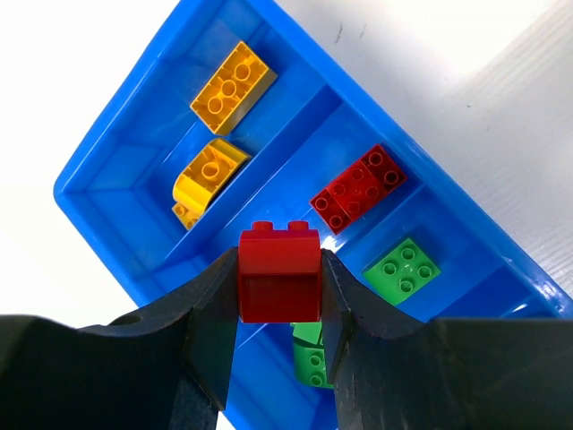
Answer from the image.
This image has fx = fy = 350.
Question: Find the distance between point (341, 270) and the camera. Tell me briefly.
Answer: Point (341, 270) sits 11.6 cm from the camera.

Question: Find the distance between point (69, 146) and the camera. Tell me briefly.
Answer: Point (69, 146) sits 34.7 cm from the camera.

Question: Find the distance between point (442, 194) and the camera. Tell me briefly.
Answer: Point (442, 194) sits 17.1 cm from the camera.

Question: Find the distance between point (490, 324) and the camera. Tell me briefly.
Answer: Point (490, 324) sits 3.5 cm from the camera.

